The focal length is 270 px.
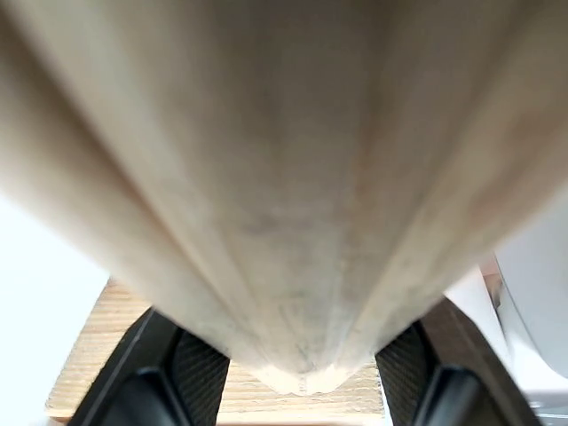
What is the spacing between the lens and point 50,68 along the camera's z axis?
36mm

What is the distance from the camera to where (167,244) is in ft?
0.17

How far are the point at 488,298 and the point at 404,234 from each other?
265 millimetres

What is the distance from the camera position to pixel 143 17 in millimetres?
33

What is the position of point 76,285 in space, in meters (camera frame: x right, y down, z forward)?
(-0.233, 0.060, 0.292)

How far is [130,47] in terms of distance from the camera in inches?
1.36

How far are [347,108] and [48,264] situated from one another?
409mm

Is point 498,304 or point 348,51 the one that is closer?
point 348,51

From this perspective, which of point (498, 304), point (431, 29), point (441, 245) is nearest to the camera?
point (431, 29)

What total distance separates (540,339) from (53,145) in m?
0.26

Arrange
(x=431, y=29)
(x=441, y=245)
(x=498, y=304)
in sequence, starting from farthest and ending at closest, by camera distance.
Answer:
(x=498, y=304) → (x=441, y=245) → (x=431, y=29)

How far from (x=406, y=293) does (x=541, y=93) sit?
4.2 cm

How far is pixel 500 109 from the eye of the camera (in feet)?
0.13

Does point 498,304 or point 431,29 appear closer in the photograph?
point 431,29

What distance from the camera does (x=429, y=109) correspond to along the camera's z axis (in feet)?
0.12

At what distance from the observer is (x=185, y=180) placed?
0.04 meters

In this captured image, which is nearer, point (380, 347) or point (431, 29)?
point (431, 29)

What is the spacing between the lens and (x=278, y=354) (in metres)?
0.07

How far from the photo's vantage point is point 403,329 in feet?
0.22

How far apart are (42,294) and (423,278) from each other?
0.38 metres

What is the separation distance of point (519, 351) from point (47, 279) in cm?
46.8

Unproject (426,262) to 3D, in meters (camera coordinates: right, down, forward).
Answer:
(0.028, 0.007, 0.055)

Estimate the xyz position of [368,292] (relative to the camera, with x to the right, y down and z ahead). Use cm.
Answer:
(1.7, 1.3, 5.8)
